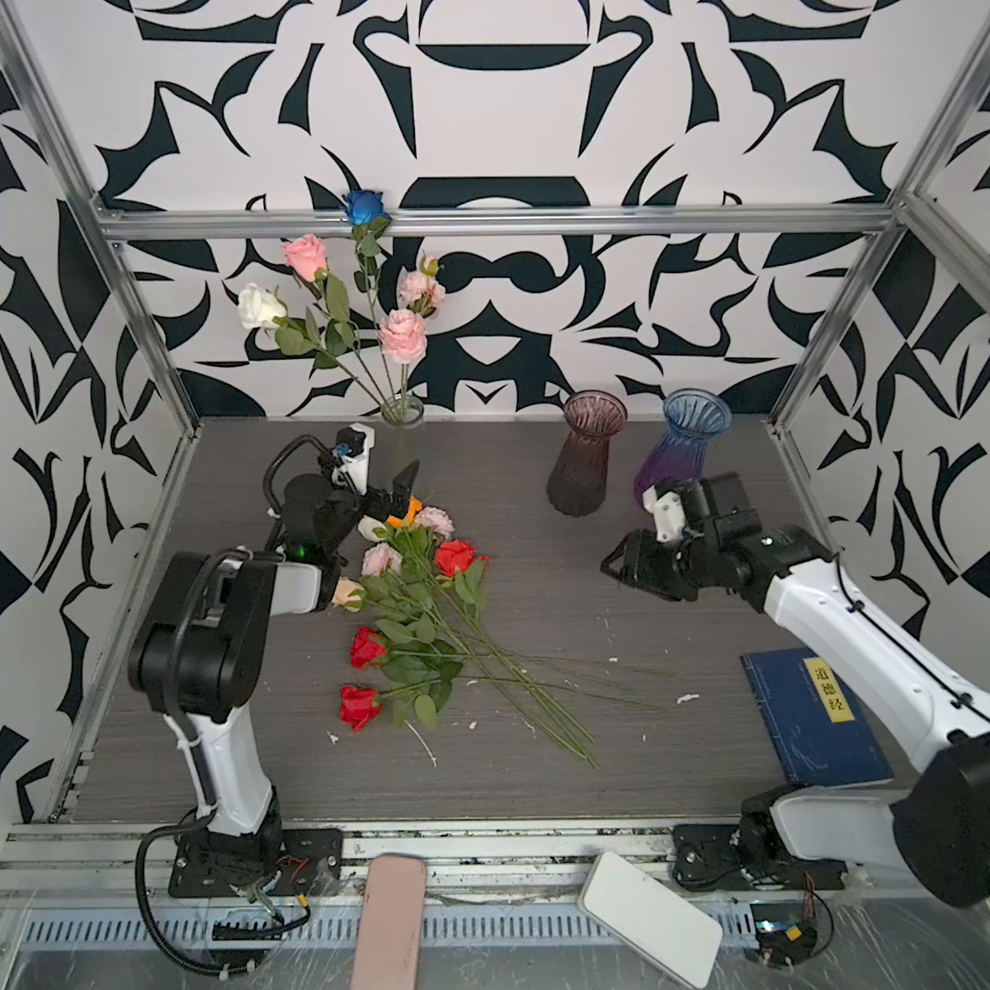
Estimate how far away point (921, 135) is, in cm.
88.5
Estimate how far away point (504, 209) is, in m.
0.955
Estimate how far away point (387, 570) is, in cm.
98.2
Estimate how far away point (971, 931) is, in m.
0.707
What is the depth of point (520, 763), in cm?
83.4
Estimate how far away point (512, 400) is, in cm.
127.0
